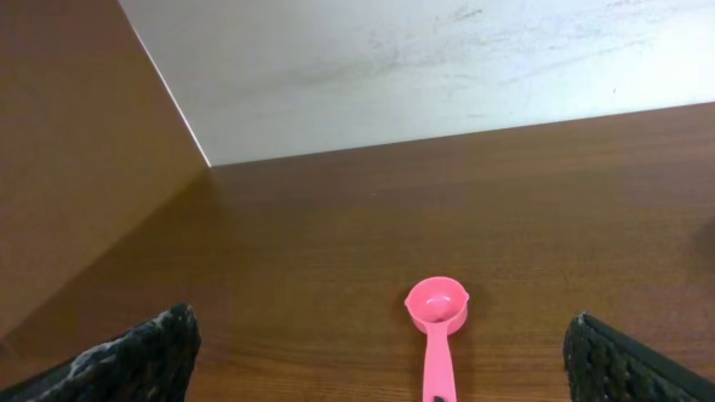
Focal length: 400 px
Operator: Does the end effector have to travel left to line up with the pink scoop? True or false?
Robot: false
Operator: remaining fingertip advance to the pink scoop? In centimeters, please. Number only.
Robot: 17.4
